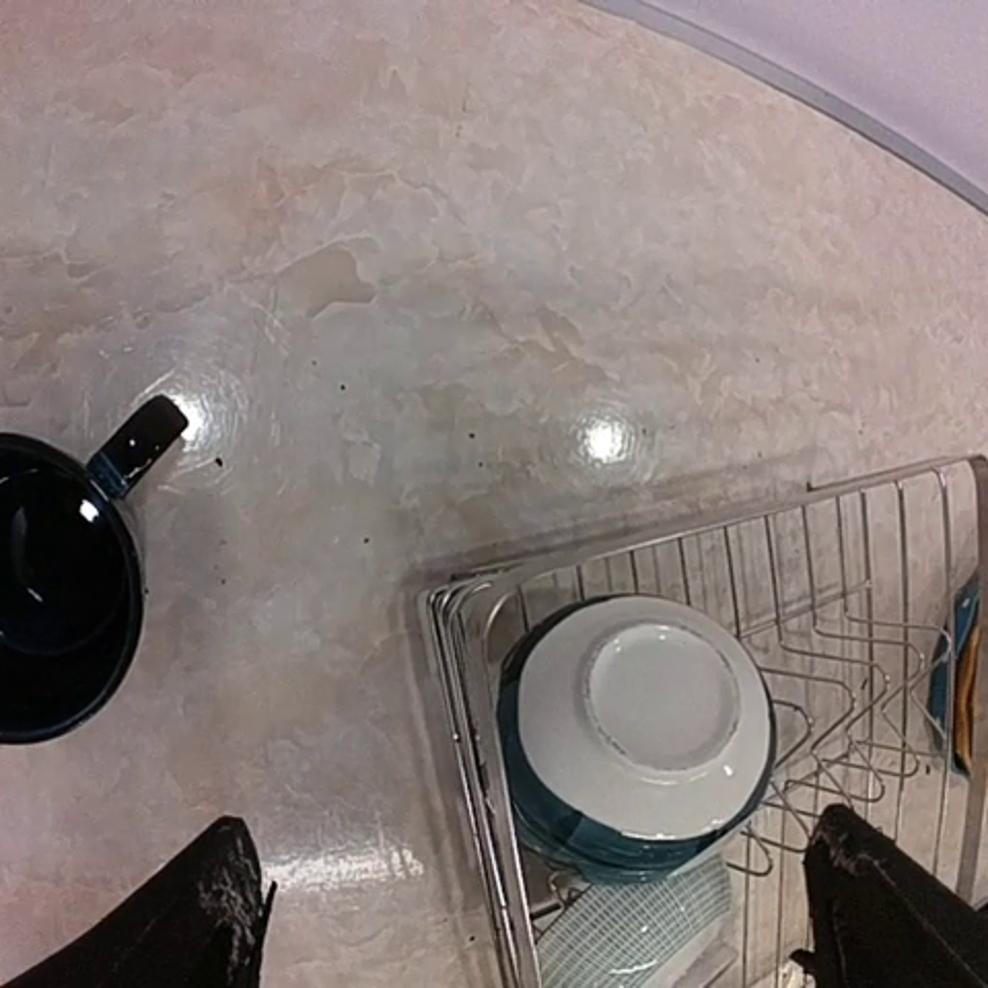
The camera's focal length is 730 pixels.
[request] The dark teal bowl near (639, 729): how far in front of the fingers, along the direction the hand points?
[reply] 106 millimeters.
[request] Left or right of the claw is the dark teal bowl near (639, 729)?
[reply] Right.
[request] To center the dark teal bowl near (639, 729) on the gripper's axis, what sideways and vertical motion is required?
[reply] Right 37 millimeters, then down 80 millimeters.
